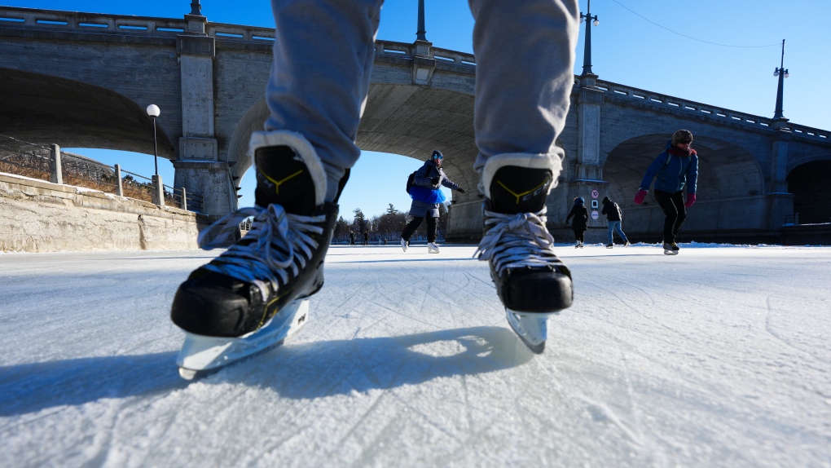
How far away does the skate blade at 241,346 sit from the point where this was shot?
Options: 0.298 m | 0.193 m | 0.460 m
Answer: 0.460 m
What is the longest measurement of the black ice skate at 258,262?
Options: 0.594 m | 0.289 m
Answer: 0.289 m
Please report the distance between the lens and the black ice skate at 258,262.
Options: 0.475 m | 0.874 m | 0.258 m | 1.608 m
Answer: 0.475 m
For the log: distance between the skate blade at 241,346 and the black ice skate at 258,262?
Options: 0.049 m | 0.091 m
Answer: 0.091 m
